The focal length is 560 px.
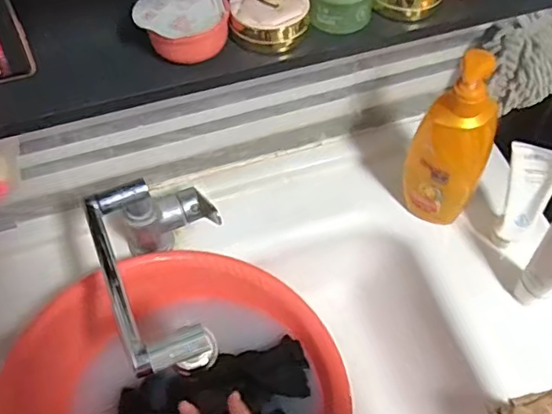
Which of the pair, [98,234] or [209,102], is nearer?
[98,234]

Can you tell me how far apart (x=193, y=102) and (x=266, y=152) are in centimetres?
13.9

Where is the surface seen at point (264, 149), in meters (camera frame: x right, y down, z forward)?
(-0.015, -0.076, 0.741)

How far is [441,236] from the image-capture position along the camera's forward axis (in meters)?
0.748

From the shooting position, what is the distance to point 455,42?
0.708m

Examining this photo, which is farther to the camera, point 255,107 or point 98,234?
point 255,107

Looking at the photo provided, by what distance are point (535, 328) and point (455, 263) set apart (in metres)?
0.126

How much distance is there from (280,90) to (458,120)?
21.3 cm

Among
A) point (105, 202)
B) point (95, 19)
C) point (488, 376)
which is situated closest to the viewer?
point (95, 19)

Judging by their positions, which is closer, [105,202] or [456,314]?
[105,202]

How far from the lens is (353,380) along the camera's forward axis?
2.488 feet

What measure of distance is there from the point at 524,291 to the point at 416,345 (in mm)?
151

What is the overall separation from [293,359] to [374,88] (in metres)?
0.355

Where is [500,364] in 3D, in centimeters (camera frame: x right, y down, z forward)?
(29.0, 20.4, 72.0)

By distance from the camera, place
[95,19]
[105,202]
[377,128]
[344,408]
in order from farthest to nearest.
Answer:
[377,128]
[344,408]
[105,202]
[95,19]

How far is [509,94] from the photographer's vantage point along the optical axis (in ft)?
2.268

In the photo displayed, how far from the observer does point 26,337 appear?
597 mm

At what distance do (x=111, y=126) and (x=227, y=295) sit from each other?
25.0 cm

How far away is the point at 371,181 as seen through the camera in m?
0.772

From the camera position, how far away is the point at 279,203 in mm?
806

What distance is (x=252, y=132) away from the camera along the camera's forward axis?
0.710 meters

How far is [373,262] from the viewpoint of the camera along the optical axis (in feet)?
2.521

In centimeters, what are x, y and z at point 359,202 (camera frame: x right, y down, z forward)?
(11.6, -0.7, 78.2)
